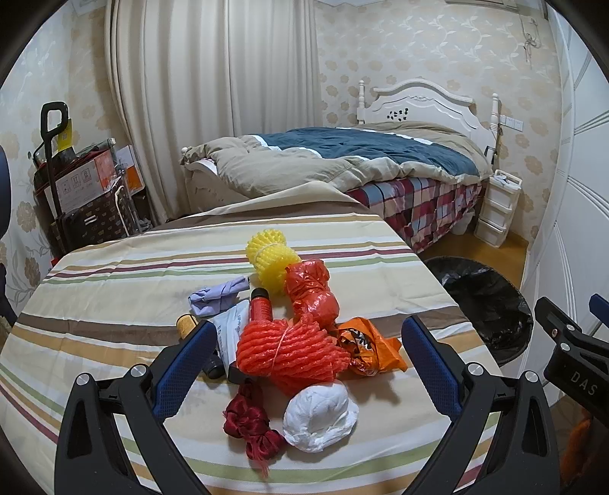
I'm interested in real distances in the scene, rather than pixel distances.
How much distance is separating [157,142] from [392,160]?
1.748m

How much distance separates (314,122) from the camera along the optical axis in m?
2.292

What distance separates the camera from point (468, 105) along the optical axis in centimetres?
134.8

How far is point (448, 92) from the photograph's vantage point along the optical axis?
4.669 feet

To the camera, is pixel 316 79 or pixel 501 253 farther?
pixel 316 79

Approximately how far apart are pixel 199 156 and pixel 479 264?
52.60 inches

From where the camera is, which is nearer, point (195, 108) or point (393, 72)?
point (195, 108)

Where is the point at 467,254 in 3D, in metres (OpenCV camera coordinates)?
(1.150, -0.012, 1.377)

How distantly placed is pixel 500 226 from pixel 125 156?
2.832 m

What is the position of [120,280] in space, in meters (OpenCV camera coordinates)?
(-0.298, 0.039, 0.286)

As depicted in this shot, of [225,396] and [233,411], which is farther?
[225,396]

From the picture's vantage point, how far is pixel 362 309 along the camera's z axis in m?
0.240

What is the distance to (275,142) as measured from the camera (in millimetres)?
1078

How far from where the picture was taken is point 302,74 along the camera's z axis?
6.195 feet

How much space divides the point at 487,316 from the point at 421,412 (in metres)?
0.391

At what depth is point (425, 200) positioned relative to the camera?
838mm

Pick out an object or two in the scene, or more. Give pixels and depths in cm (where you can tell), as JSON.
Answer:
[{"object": "red plastic bag", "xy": [310, 293], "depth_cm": 21.7}, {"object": "yellow foam net", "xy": [268, 257]}, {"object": "orange-red foam net", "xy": [289, 352]}, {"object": "lilac scrap", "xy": [217, 297], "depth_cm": 23.8}, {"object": "orange snack wrapper", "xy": [371, 350], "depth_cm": 16.3}, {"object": "white crumpled wad", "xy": [320, 413], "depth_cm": 12.4}]

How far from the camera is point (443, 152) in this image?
1.143m
